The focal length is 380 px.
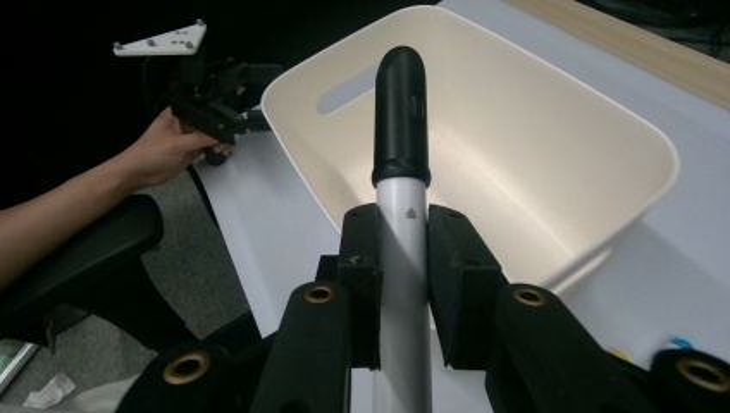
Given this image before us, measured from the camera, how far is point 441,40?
0.338m

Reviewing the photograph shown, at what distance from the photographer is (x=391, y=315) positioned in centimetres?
8.9

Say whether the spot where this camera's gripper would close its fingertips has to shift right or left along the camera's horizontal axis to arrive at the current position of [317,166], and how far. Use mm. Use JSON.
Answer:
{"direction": "left", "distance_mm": 57}

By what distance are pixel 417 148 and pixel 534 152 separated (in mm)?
251

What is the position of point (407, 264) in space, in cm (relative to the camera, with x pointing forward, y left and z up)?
(9.2, -1.0, -1.4)

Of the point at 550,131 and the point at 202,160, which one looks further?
the point at 202,160

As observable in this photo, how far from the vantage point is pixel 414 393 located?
0.279 ft

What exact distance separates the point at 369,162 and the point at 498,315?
0.361m

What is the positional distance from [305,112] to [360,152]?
8.6cm

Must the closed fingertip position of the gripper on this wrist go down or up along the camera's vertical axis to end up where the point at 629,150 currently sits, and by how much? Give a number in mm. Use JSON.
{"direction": "up", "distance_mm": 41}

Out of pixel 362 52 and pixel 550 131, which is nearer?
pixel 550 131

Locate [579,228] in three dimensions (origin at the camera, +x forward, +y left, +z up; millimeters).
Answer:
(312, -179, -18)

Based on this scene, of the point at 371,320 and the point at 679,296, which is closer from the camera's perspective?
the point at 371,320

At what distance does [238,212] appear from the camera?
1.441 ft

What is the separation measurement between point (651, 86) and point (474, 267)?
46.3 cm

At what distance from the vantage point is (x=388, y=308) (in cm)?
9.0

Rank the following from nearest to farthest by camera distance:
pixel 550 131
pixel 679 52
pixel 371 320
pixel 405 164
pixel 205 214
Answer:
pixel 371 320 → pixel 405 164 → pixel 550 131 → pixel 679 52 → pixel 205 214

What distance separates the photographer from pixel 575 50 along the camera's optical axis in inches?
17.99

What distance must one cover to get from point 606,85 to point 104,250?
1.934ft

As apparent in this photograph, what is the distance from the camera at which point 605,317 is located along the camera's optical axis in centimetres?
29.4

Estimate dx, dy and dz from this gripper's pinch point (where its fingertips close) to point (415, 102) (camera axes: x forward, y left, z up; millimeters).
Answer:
(0, -6, 38)

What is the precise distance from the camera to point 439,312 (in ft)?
0.276

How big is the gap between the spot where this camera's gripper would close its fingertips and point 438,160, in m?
0.306

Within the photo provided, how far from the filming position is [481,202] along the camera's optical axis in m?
0.364

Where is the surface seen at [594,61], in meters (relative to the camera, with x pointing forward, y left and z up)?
(0.441, -0.273, 0.173)

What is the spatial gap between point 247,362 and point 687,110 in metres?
0.486

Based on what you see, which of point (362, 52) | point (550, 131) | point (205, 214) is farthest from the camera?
point (205, 214)
